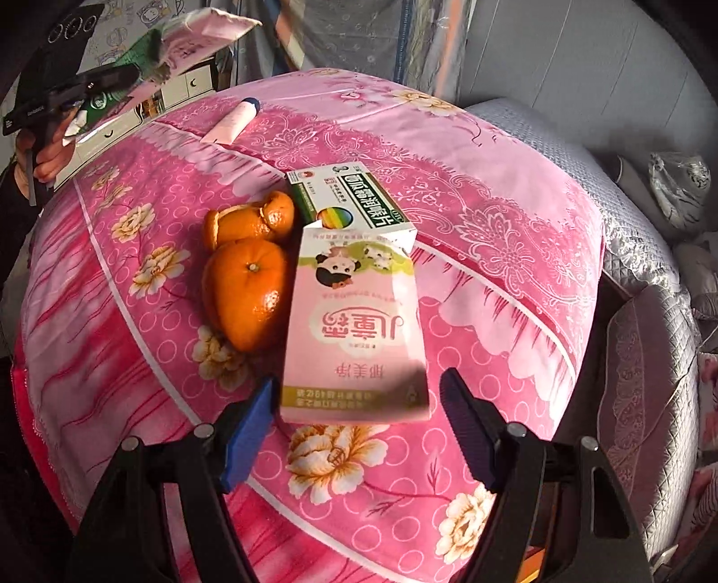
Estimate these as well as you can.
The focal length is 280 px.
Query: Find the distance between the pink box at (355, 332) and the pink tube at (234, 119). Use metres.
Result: 0.339
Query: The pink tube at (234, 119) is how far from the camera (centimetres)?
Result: 27.3
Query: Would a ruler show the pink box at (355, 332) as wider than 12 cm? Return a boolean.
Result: false
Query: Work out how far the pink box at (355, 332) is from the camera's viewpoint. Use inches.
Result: 4.7
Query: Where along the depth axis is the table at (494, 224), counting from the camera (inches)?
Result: 8.5
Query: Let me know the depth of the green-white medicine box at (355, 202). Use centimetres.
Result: 18.1
